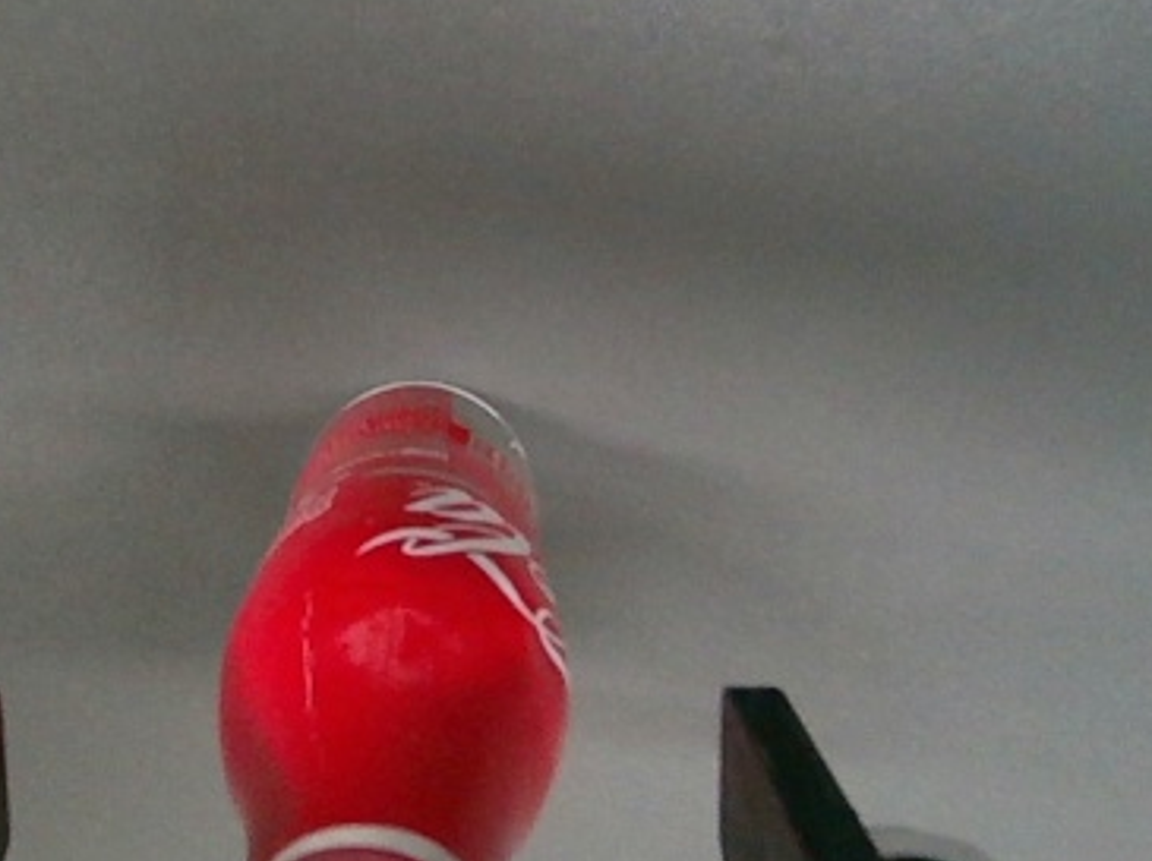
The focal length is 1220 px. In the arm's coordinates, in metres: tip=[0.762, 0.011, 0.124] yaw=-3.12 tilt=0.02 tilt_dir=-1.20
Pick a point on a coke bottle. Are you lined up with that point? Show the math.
Coke bottle: pixel (392, 673)
Where the gripper would land: (348, 712)
Offset right in the image ≈ 0.007 m
Offset up in the image ≈ 0.010 m
Image right, in the arm's axes = (cos(yaw), sin(yaw)) = (cos(-3.12), sin(-3.12)) = (-1.000, -0.022)
Image up, in the arm's axes = (-sin(yaw), cos(yaw)) = (0.022, -1.000)
Move = offset right × image right + offset up × image up = 0.007 × (-1.000, -0.022) + 0.010 × (0.022, -1.000) = (-0.007, -0.010) m
New position = tip + move = (0.762, 0.011) + (-0.007, -0.010) = (0.755, 0.001) m
Length of the move = √((-0.007)² + (-0.010)²) = 0.012 m
Lined up (within 0.02 m)? 0.012 < 0.02, so yes
